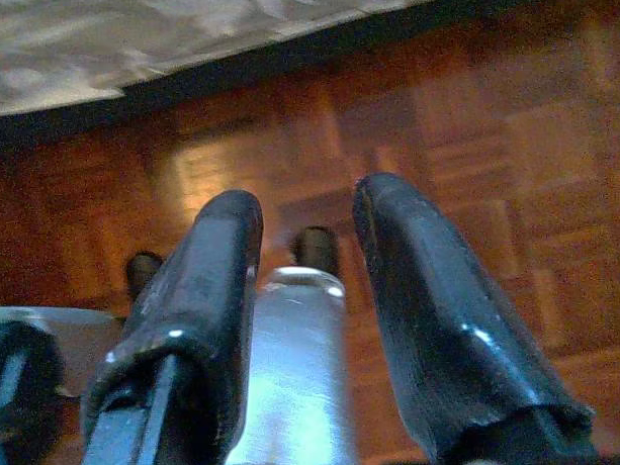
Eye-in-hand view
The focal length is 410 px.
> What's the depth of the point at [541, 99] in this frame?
655 mm
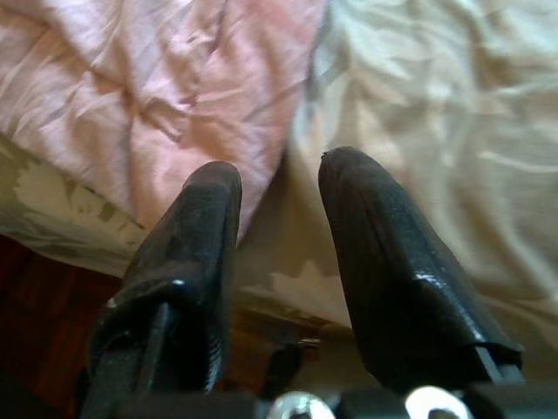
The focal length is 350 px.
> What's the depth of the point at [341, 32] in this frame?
158 mm
